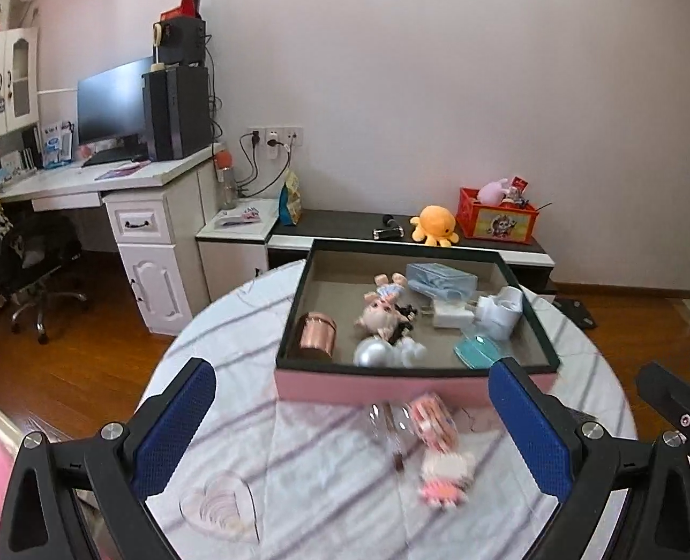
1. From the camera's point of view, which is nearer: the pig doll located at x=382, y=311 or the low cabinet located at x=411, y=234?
The pig doll.
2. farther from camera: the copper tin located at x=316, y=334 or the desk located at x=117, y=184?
The desk.
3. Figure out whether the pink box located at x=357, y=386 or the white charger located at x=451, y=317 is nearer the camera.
The pink box.
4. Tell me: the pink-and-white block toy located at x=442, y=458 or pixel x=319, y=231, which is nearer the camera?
The pink-and-white block toy located at x=442, y=458.
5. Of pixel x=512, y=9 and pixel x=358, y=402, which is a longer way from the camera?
Pixel x=512, y=9.
